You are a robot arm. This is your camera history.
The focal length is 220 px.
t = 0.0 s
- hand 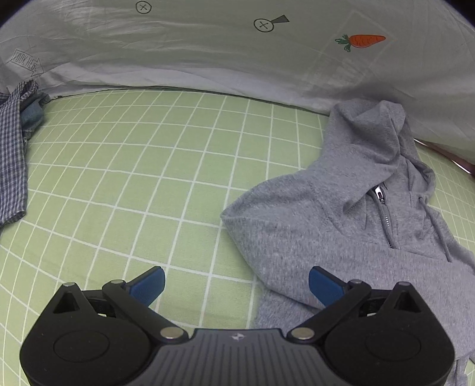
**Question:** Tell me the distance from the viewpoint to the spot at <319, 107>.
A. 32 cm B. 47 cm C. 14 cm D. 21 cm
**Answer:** A. 32 cm

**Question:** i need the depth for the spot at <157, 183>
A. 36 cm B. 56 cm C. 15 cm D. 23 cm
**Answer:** D. 23 cm

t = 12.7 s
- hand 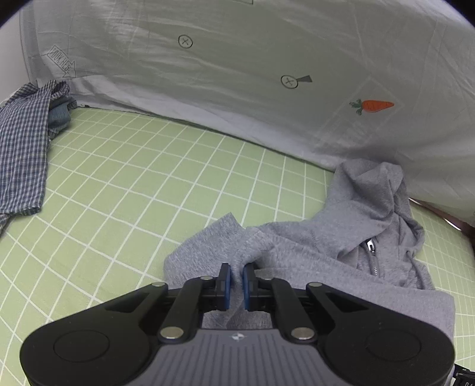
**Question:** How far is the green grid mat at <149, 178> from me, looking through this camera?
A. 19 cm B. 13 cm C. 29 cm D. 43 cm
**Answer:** C. 29 cm

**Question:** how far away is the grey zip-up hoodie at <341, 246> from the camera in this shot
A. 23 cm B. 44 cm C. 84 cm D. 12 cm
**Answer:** A. 23 cm

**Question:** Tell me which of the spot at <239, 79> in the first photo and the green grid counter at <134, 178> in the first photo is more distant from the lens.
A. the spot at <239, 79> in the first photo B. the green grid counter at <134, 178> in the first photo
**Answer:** A. the spot at <239, 79> in the first photo

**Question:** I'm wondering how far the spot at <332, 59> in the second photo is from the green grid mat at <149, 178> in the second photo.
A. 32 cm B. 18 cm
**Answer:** A. 32 cm

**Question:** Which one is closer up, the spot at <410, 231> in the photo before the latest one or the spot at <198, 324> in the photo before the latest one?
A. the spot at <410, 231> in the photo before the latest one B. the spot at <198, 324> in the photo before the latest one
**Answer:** B. the spot at <198, 324> in the photo before the latest one

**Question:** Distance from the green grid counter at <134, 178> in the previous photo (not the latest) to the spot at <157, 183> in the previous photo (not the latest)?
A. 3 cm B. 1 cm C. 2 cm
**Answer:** A. 3 cm

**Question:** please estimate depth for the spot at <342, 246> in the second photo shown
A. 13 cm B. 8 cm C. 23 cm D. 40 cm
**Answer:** C. 23 cm

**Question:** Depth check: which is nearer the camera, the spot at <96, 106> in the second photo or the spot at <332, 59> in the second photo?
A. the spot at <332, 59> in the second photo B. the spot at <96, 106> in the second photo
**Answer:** A. the spot at <332, 59> in the second photo

